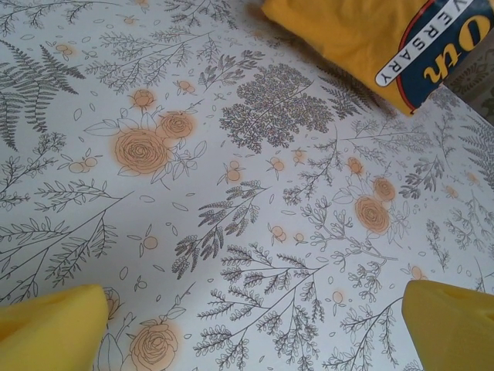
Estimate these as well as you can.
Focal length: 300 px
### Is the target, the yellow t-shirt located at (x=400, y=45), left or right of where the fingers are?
Should be right.

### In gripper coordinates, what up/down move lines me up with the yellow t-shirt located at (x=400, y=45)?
Move the gripper 67 mm up.

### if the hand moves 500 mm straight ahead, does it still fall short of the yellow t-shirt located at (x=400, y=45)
No.

